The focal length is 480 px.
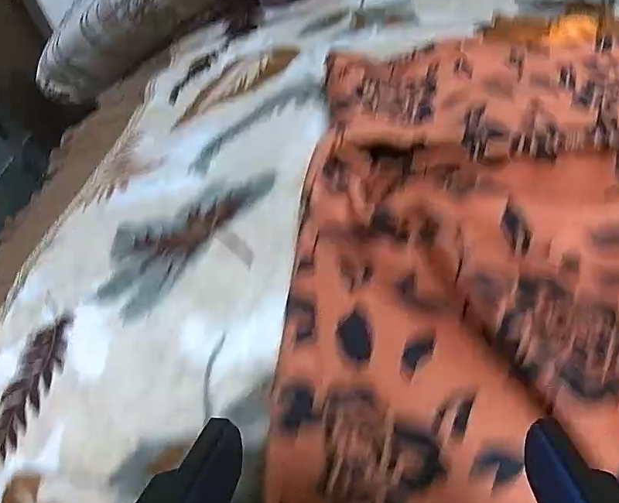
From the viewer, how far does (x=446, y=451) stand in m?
0.171

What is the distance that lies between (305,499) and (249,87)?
0.458m

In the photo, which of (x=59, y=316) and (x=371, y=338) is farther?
(x=59, y=316)

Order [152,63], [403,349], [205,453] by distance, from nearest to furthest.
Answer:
1. [205,453]
2. [403,349]
3. [152,63]

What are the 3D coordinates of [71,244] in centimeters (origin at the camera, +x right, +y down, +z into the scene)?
(-22.8, -1.1, 41.4)

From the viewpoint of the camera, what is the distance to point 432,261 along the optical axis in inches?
9.15

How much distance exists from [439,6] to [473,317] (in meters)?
0.498

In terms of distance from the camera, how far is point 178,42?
0.682 meters

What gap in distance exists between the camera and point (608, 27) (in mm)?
359

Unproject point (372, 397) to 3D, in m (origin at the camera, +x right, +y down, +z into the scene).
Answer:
(0.026, 0.062, 0.195)

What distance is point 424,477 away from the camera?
6.59 inches

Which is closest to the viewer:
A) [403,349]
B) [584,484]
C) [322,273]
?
[584,484]

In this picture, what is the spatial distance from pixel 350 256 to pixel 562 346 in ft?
0.403

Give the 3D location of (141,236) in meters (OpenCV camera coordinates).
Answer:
(-0.138, -0.014, 0.374)

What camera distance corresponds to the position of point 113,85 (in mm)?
731

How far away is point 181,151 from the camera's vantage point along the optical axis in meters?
0.469

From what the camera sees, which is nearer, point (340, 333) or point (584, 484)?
point (584, 484)

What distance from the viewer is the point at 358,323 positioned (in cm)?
22.2

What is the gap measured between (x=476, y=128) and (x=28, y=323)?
1.251ft

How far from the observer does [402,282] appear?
0.780 ft

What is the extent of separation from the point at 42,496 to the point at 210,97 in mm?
467

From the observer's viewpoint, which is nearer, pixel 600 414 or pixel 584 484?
pixel 584 484

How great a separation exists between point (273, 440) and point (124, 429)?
4.37 inches
